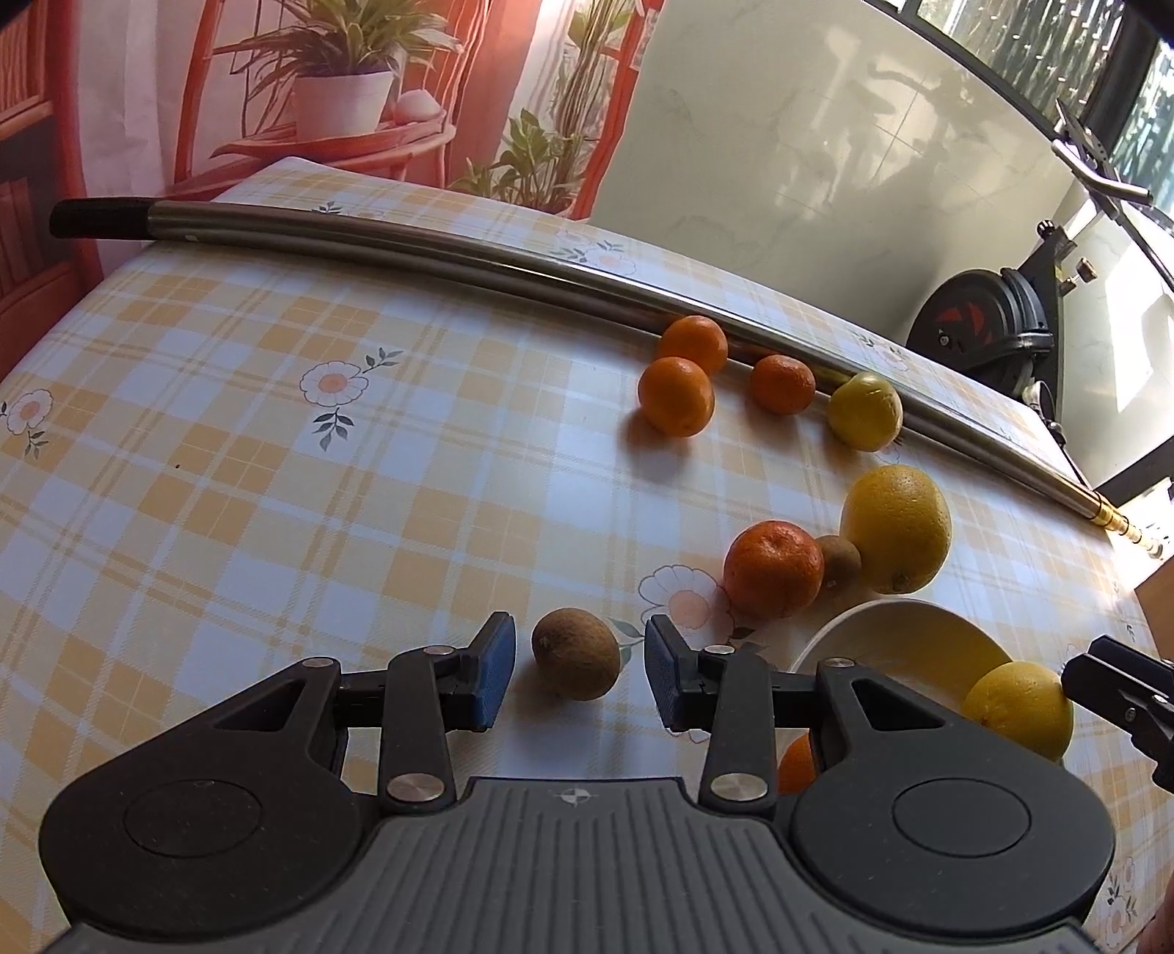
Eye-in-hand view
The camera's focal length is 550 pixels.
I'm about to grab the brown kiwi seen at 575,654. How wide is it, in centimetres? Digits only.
2.5
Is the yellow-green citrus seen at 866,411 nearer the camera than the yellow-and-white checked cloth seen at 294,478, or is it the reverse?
yellow-and-white checked cloth
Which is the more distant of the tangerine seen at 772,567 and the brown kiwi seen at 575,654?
tangerine
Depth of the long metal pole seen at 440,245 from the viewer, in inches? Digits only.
11.0
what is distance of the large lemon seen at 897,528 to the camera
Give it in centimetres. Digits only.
20.2
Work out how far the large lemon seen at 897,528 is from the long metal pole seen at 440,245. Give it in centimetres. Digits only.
27.2
